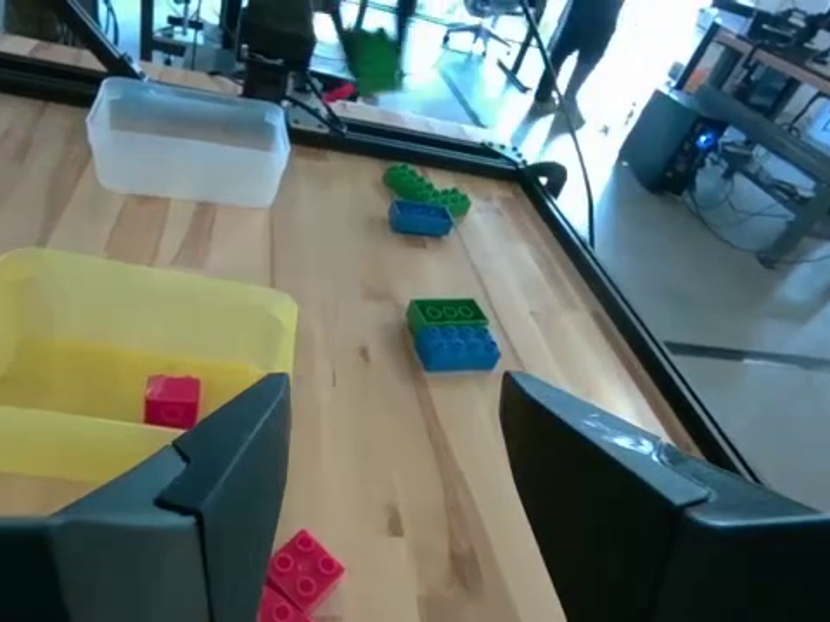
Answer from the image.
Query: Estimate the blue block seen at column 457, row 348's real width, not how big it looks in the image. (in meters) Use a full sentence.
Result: For the blue block seen at column 457, row 348, the width is 0.035 meters.
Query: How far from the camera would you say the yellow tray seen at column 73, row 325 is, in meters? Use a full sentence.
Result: The yellow tray seen at column 73, row 325 lies at roughly 0.384 meters from the camera.
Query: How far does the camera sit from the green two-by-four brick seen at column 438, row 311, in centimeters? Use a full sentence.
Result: From where the picture was taken, the green two-by-four brick seen at column 438, row 311 is about 48.2 centimeters away.
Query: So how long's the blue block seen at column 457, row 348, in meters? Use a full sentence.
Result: Judging from the image, the blue block seen at column 457, row 348 is about 0.066 meters long.
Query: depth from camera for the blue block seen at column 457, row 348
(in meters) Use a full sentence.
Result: In camera coordinates, the blue block seen at column 457, row 348 has a depth of 0.454 meters.
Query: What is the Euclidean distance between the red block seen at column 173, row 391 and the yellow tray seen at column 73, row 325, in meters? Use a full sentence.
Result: The distance separating the red block seen at column 173, row 391 and the yellow tray seen at column 73, row 325 is roughly 0.102 meters.
